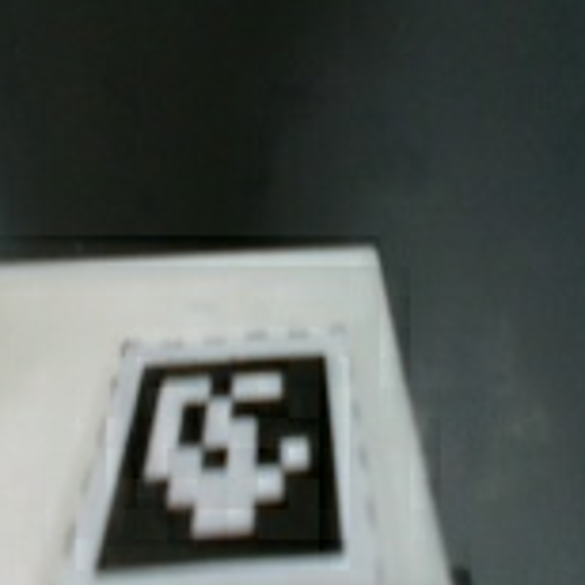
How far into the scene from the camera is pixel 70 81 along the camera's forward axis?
127 millimetres

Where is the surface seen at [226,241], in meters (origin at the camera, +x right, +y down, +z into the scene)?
(-0.015, -0.007, 0.135)

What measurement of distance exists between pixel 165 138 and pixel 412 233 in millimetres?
56

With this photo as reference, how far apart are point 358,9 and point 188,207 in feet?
0.145

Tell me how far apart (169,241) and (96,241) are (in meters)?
0.016

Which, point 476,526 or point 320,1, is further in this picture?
point 476,526

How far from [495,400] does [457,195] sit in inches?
1.22

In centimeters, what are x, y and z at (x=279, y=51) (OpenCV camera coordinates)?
(-0.3, -2.9, 12.6)

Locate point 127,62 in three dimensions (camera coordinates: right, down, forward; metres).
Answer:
(-0.035, -0.027, 0.127)

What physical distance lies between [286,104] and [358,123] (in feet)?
0.052

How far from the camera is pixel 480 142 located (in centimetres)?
13.0

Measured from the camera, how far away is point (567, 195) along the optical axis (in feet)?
0.434

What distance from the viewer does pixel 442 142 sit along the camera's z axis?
130mm

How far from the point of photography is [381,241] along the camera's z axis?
135mm

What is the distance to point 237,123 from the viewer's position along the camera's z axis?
0.129 metres

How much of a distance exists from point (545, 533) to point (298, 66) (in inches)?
3.56

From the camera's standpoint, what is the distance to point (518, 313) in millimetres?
138

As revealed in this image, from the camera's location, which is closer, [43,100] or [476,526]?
[43,100]

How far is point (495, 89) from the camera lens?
0.127 meters

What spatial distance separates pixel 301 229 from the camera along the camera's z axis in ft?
0.440
